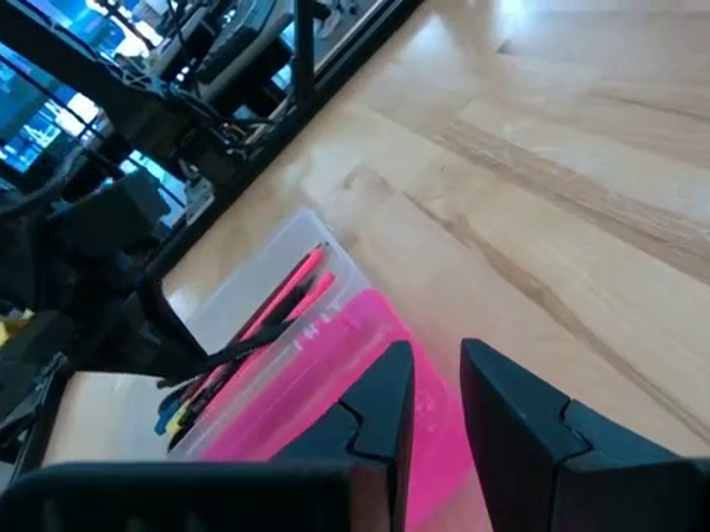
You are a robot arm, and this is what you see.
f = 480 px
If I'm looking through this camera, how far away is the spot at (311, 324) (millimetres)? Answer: 324 mm
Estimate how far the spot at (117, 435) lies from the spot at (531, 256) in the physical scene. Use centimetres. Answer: 41.9 cm
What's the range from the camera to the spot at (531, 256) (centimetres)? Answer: 24.1 cm
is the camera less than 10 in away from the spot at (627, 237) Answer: Yes
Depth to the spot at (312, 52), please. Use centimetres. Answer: 59.5 cm
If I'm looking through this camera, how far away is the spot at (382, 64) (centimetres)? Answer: 56.4 cm
